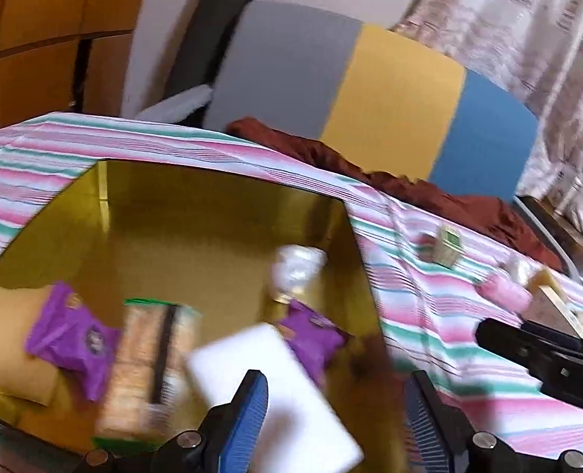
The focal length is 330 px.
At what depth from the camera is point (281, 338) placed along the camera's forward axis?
0.183m

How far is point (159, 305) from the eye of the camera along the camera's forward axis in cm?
19.9

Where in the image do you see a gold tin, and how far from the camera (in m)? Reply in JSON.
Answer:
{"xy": [216, 196], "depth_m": 0.333}

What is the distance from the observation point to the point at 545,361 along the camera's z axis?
0.332ft

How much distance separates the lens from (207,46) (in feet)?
3.136

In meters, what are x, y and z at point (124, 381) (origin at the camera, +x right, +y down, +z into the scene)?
(-0.094, 0.073, 0.148)

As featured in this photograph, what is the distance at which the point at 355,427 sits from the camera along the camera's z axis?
175mm

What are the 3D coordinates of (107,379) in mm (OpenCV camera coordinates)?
(-106, 73, 147)

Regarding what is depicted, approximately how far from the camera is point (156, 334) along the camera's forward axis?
17.8cm

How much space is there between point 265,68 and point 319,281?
0.844 m

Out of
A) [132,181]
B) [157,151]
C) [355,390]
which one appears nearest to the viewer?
[355,390]

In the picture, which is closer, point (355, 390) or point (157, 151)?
point (355, 390)

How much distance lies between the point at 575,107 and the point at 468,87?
1.766 feet

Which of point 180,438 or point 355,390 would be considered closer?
point 180,438

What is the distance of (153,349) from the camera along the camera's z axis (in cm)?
16.9

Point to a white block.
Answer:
(274,397)

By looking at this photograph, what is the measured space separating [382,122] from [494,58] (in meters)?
0.621

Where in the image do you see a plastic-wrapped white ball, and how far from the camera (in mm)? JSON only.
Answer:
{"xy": [298, 262], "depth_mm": 250}

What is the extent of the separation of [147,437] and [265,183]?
9.96 inches

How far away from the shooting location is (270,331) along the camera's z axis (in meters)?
0.183

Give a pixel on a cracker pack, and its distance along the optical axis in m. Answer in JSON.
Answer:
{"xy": [147, 360], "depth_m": 0.162}

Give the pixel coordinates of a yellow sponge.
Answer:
(10, 344)
